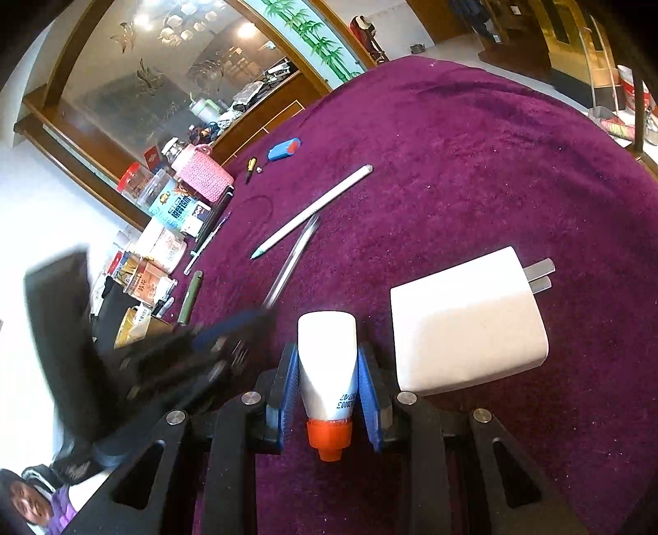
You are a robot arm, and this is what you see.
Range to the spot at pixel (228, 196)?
Approx. 45.3 cm

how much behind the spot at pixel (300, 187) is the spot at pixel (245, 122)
Approx. 69.0 cm

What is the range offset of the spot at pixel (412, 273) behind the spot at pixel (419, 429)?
Approx. 7.2 cm

